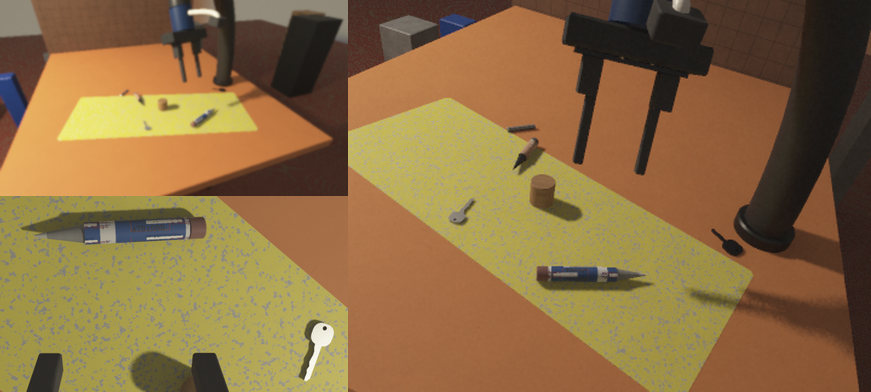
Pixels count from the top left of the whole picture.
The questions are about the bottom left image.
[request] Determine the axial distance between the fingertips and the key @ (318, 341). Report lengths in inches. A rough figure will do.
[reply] The key @ (318, 341) is 4 in ahead.
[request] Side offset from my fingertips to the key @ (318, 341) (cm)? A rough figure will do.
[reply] From here, 17 cm right.
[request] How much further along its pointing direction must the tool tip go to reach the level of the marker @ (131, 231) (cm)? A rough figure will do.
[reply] 12 cm ahead.
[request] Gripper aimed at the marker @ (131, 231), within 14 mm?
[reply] No.
